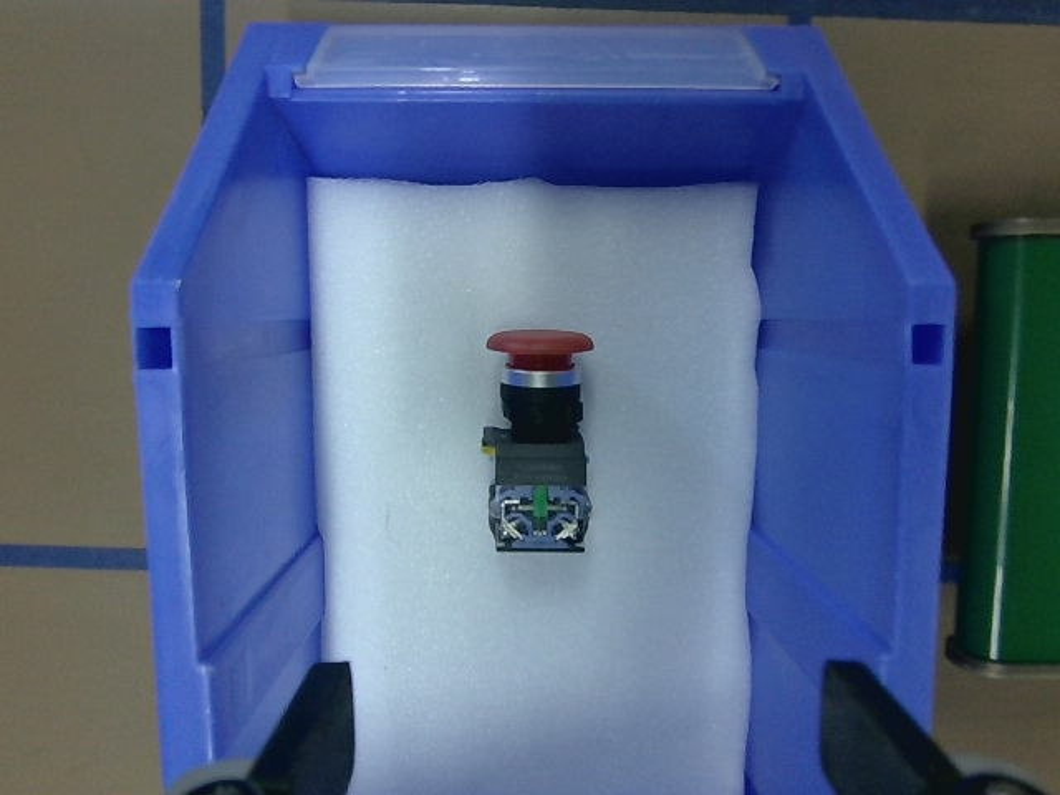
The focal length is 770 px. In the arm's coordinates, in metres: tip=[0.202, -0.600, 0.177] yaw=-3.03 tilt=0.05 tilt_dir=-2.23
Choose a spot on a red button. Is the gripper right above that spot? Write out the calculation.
Red button: at (539, 449)
Going straight down, the gripper lands at: (560, 536)
Offset right in the picture ≈ -0.007 m
Offset up in the picture ≈ 0.032 m
Picture right, in the arm's axes = (cos(yaw), sin(yaw)) = (cos(-3.03), sin(-3.03)) = (-0.994, -0.111)
Picture up, in the arm's axes = (-sin(yaw), cos(yaw)) = (0.111, -0.994)
Move = offset right × picture right + offset up × picture up = -0.007 × (-0.994, -0.111) + 0.032 × (0.111, -0.994) = (0.011, -0.031) m
Target = tip + move = (0.202, -0.600) + (0.011, -0.031) = (0.213, -0.631) m
Length of the move = √(0.011² + (-0.031)²) = 0.033 m
Lined up (within 0.02 m)? 0.033 ≥ 0.02, so no
